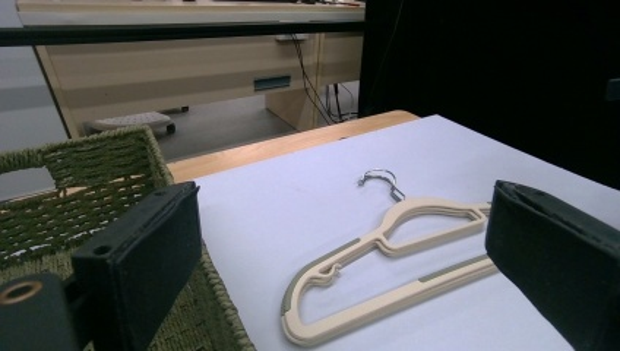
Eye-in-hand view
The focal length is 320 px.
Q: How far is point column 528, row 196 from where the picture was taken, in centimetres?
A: 7.8 centimetres
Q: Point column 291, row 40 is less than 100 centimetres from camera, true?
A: No
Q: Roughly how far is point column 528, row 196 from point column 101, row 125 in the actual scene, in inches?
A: 79.6 inches
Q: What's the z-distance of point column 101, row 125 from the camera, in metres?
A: 1.698 metres
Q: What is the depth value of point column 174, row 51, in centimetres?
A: 131.5 centimetres
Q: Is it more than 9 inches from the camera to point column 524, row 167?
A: Yes
